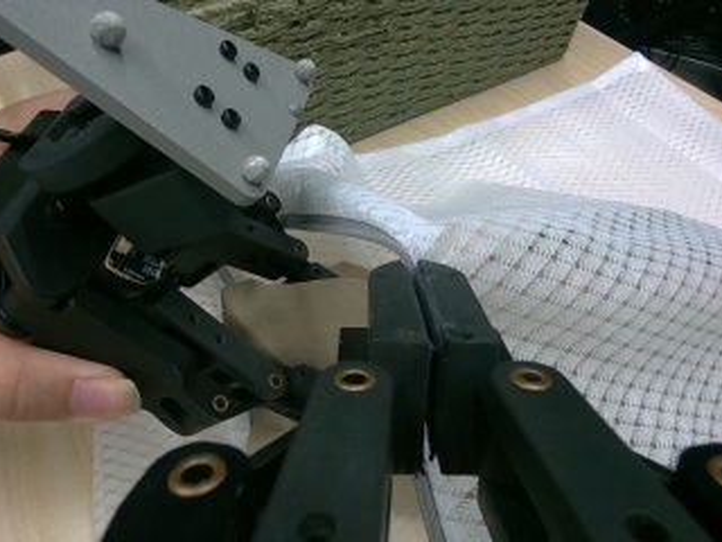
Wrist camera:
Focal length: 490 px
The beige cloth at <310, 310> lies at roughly 0.181 meters from the camera.
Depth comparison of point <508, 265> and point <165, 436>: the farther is point <165, 436>.
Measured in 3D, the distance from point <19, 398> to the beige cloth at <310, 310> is 0.090 meters.
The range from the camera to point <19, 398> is 0.127 meters.
